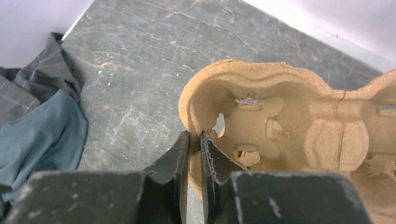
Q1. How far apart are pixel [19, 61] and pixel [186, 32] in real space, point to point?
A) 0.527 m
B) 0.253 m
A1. A

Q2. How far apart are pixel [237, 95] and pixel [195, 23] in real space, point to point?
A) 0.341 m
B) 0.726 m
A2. A

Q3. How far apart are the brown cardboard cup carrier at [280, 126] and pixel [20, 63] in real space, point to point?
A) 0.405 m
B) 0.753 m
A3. B

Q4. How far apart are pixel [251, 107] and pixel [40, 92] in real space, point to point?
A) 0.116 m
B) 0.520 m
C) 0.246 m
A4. B

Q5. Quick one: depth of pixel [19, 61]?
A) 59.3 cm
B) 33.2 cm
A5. A

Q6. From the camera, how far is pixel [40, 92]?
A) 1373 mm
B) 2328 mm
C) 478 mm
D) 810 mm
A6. C

